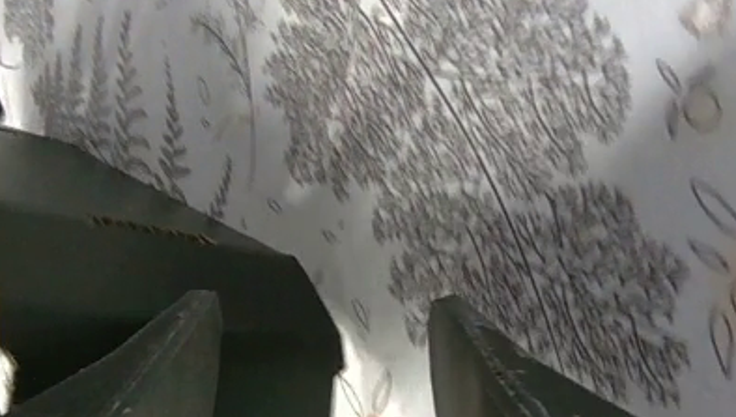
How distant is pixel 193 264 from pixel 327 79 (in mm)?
51

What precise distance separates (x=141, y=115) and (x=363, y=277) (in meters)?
0.11

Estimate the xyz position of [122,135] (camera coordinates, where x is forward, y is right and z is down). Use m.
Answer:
(0.258, -0.080, -0.024)

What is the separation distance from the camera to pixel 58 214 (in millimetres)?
161

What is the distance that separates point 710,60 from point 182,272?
10.5cm

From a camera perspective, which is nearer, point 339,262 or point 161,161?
point 339,262

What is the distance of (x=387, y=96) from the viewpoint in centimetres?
16.8

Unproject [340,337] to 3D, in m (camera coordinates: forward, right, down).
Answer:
(0.174, -0.006, 0.028)

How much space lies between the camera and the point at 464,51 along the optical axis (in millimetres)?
152

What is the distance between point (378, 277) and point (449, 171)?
0.03 metres

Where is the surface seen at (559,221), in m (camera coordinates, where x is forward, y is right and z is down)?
(0.139, 0.032, 0.002)

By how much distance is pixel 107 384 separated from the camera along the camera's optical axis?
0.10 m

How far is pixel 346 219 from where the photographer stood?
0.18 meters

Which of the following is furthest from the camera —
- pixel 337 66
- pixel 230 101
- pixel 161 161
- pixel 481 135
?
pixel 161 161

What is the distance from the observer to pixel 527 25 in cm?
14.1

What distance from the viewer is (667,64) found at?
123mm

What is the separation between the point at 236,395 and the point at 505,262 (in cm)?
5.8

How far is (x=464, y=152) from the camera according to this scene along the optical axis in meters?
0.15

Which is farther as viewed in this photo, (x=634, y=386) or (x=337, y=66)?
(x=337, y=66)

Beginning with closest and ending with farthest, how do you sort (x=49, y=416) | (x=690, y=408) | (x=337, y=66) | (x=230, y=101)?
(x=49, y=416)
(x=690, y=408)
(x=337, y=66)
(x=230, y=101)

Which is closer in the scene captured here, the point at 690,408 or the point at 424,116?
the point at 690,408

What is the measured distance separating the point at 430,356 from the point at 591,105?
5.7cm

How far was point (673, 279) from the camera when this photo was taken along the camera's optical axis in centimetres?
12.5
